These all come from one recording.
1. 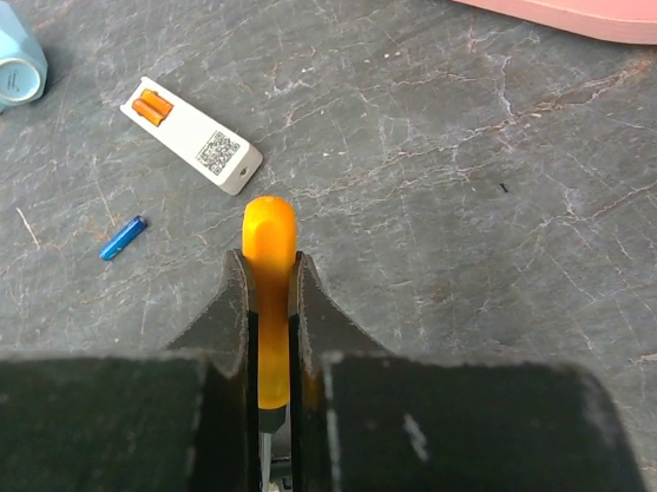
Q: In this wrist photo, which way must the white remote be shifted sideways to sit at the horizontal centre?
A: Right.
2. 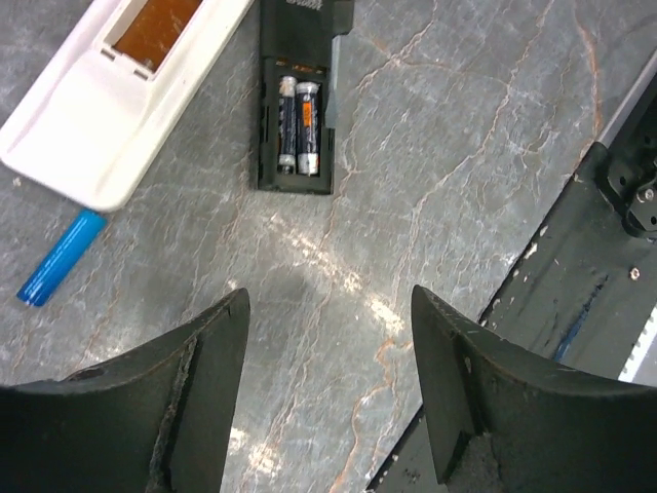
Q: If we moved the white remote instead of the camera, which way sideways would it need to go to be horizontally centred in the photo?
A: Right.
